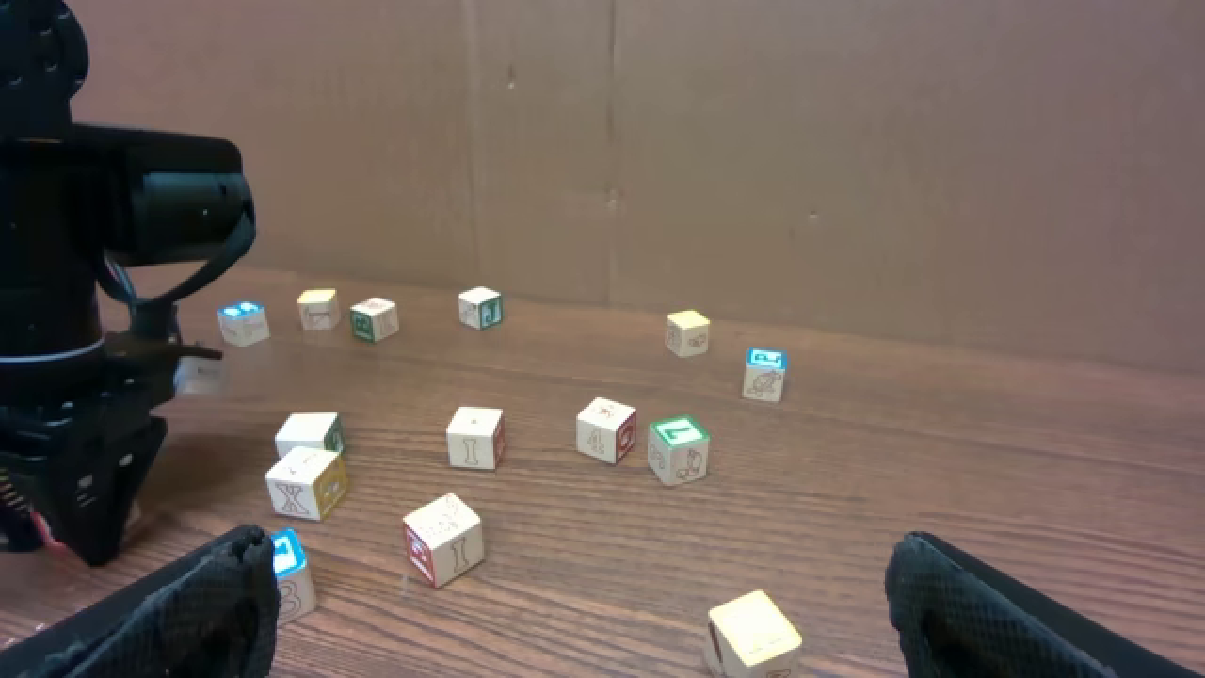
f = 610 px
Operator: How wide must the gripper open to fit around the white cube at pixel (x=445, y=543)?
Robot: around 40 mm
